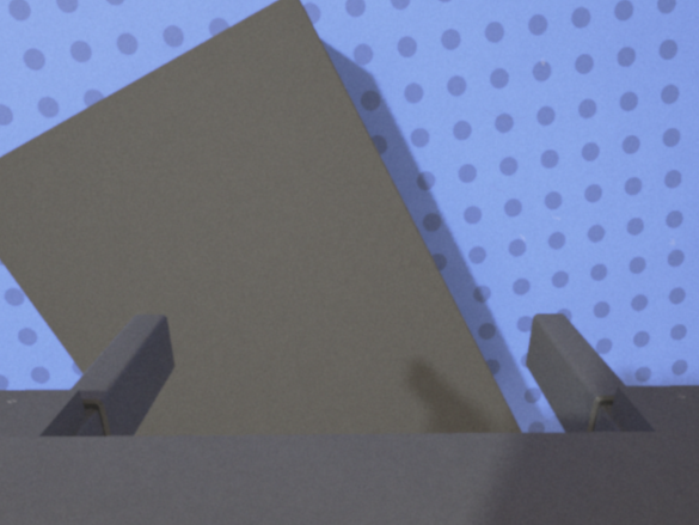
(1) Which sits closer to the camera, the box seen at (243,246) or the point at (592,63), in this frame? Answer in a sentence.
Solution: Checking the box seen at (243,246) against the point at (592,63), the one with less depth is the box seen at (243,246).
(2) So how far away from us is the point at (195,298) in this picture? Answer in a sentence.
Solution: The camera is separated from the point at (195,298) by 8.1 inches.
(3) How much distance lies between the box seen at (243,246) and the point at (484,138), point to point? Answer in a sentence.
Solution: The vector from the box seen at (243,246) to the point at (484,138) has a length of 5.5 inches.
